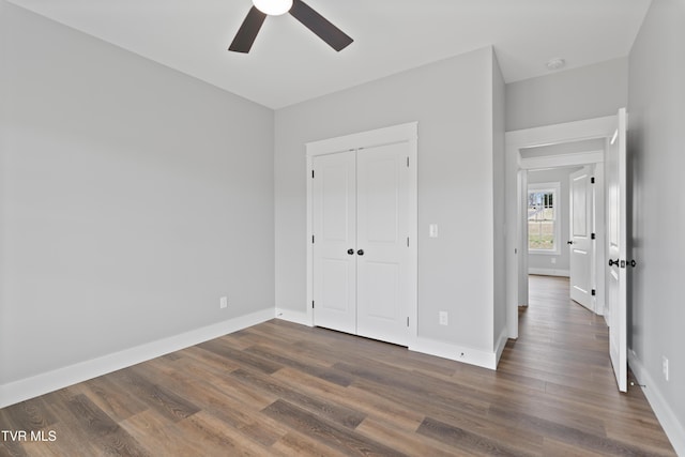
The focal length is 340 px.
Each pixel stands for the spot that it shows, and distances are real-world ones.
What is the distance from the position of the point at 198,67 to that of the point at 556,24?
3.10 meters

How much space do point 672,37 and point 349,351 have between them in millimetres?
3210

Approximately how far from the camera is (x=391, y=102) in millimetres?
3424

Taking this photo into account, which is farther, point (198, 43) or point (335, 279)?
point (335, 279)

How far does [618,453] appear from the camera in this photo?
1790mm

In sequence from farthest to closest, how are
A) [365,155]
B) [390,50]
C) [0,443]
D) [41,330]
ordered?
1. [365,155]
2. [390,50]
3. [41,330]
4. [0,443]

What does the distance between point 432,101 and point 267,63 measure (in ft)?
5.25

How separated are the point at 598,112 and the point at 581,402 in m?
2.54

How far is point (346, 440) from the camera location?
1.91 meters

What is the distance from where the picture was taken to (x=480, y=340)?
2.92 m

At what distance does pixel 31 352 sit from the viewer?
7.81ft

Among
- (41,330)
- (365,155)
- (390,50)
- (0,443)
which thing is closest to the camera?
(0,443)

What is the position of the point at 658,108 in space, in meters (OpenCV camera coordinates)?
(2.05, -0.78, 2.18)

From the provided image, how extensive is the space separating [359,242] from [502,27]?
7.50ft

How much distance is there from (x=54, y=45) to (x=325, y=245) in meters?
2.89

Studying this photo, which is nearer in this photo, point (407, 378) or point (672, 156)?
point (672, 156)

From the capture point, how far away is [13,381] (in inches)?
90.1

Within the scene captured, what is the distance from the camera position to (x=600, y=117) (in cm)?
313

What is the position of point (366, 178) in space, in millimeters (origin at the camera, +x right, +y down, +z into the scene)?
(259, -540, 3609)

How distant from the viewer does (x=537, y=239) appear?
27.8 ft

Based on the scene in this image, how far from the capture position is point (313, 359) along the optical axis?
307 cm

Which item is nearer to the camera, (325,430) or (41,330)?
(325,430)

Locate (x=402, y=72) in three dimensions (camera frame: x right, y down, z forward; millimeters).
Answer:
(600, -1550, 3334)
